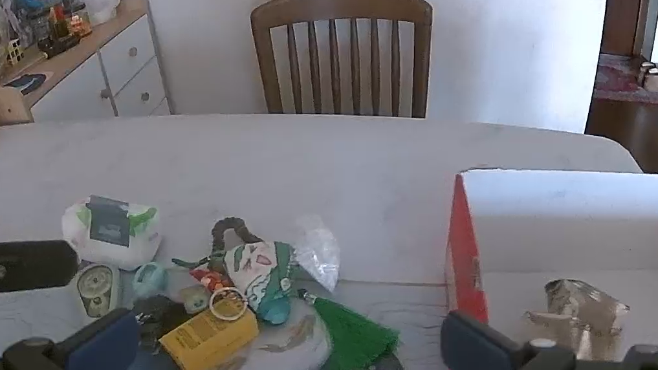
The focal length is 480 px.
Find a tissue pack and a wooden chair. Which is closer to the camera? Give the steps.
Tissue pack: at (112, 220), depth: about 46.4 cm
Wooden chair: at (341, 52), depth: about 125.1 cm
Compare the depths: 46.4 < 125.1
Answer: tissue pack
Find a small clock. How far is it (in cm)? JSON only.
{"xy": [96, 288], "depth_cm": 44.5}
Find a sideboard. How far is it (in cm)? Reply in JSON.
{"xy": [96, 52], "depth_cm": 104.4}
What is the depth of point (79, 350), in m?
0.095
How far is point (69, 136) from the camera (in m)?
0.734
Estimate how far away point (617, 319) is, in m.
0.334
